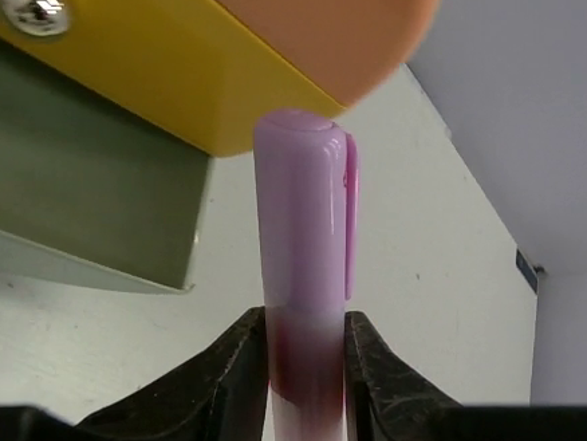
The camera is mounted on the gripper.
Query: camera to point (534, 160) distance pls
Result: approx. 740mm
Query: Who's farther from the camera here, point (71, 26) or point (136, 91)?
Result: point (136, 91)
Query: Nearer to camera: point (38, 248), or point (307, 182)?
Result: point (307, 182)
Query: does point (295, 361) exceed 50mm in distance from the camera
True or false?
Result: true
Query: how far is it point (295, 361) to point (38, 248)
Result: approx. 122mm
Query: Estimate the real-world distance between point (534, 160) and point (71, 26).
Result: approx. 693mm
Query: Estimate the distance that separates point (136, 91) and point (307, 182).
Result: approx. 140mm
